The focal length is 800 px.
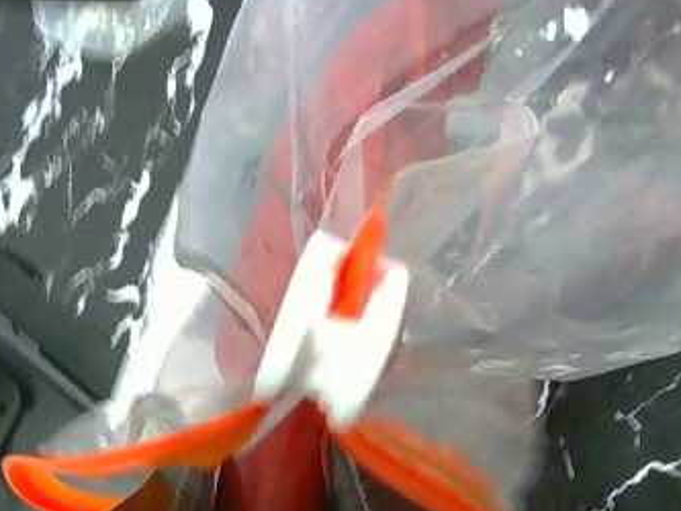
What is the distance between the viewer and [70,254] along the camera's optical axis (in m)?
0.44

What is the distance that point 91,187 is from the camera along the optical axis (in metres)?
0.45

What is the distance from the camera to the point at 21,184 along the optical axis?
47.4cm

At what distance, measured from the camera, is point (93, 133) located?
0.46 m

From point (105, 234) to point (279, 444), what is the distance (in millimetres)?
338

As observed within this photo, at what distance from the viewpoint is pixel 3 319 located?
0.45 metres

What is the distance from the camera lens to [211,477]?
0.394ft

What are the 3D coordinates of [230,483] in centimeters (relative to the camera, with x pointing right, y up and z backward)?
(-1.6, -3.4, -11.5)

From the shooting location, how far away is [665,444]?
11.15 inches

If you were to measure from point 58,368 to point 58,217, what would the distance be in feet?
0.29

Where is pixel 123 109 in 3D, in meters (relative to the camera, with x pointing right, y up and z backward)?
(-0.122, 0.081, -0.453)

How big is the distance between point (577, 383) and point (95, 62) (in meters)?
0.33

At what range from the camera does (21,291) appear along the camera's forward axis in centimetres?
44.9

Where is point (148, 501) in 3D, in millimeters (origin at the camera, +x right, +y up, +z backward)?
(-25, -32, -102)

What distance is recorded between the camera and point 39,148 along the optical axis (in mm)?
475
